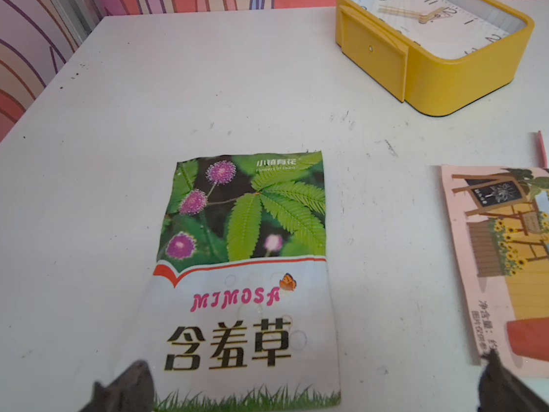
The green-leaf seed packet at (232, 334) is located 0.080 m from the end effector's fingertips.
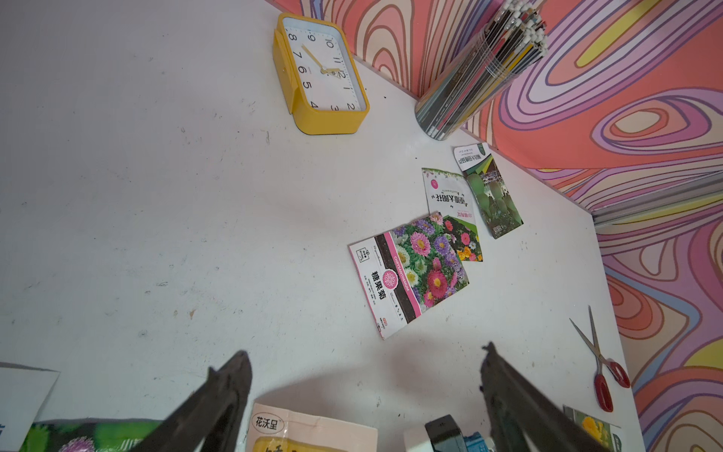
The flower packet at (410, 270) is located 0.266 m from the end effector's fingertips.
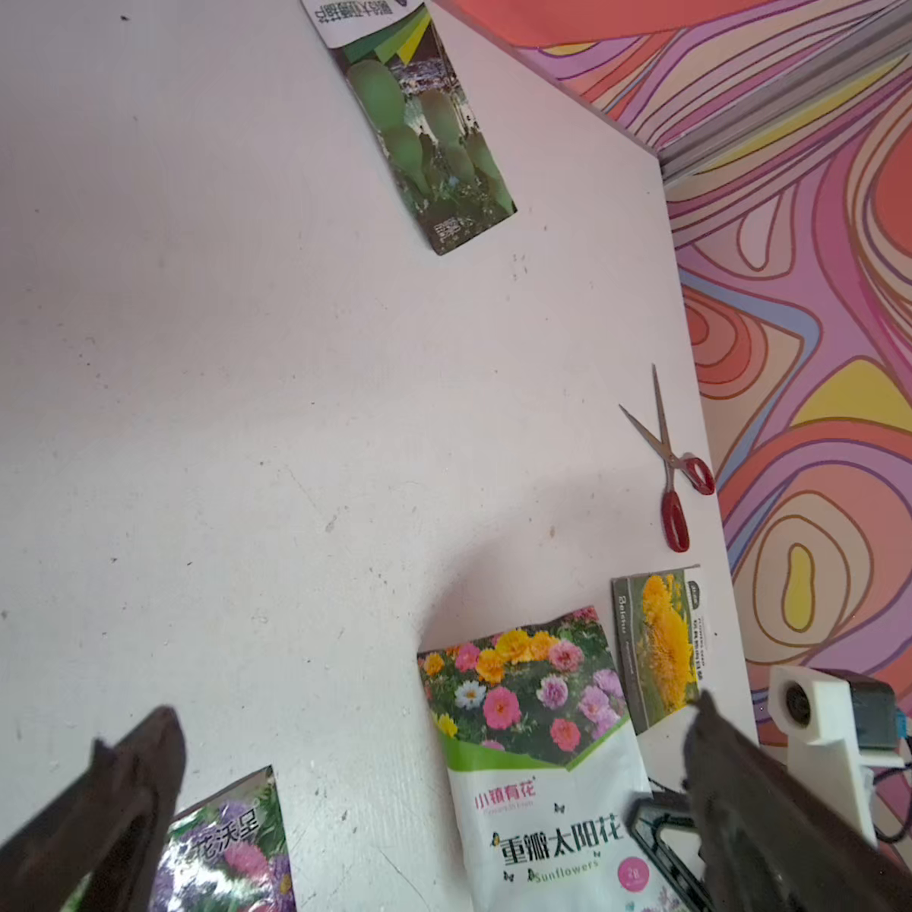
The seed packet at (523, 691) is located 0.203 m from the end effector's fingertips.
